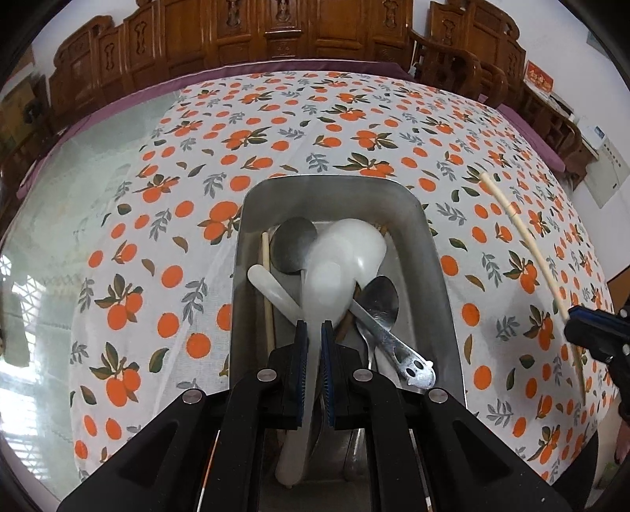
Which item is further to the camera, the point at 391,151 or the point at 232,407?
the point at 391,151

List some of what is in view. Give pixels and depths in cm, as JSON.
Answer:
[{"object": "small white spoon", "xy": [272, 287], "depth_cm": 15.1}, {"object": "large white spoon", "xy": [347, 252], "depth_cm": 16.4}, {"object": "metal tray", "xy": [420, 256], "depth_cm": 16.1}, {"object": "steel spoon", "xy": [380, 303], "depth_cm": 15.2}, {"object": "dark round spoon", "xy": [293, 244], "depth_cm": 18.3}]

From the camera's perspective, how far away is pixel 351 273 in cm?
15.8

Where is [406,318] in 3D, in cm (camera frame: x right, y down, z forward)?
(7.1, 3.8, 17.4)

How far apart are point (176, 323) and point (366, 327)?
5.64 inches

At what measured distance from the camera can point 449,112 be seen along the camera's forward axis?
0.364 metres

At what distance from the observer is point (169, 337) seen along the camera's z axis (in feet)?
0.520

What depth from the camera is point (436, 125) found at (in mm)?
323

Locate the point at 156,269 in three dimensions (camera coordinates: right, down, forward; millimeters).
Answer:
(-142, 2, 183)

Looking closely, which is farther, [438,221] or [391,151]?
[391,151]

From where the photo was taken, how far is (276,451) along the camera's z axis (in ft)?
0.408

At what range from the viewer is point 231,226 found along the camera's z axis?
0.677 ft

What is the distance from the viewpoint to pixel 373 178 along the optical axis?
0.164 meters

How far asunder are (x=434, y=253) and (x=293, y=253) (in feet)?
0.330

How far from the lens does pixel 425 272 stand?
0.503ft

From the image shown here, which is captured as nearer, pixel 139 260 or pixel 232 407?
pixel 232 407

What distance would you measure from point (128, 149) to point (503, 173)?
24.46 inches

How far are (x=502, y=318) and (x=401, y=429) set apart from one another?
19.8 cm
